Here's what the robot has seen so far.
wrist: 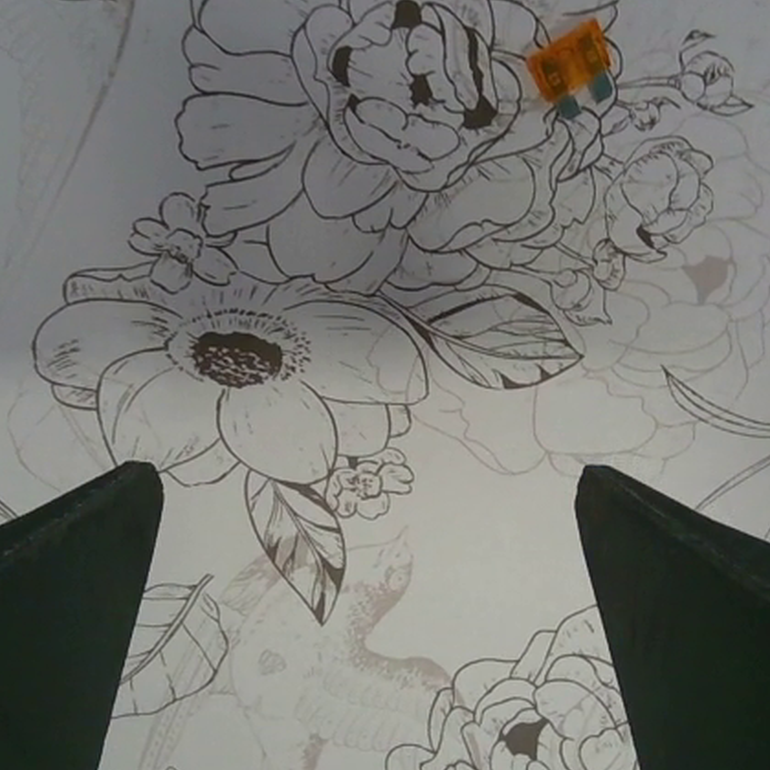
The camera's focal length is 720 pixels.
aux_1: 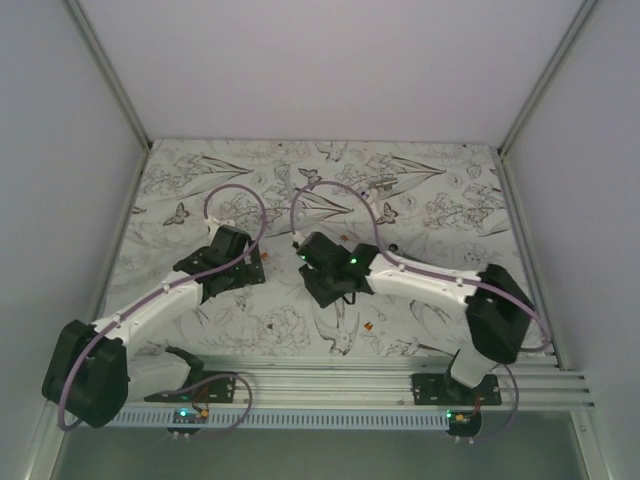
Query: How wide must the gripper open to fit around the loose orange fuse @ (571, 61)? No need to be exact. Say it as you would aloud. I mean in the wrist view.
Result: Two centimetres
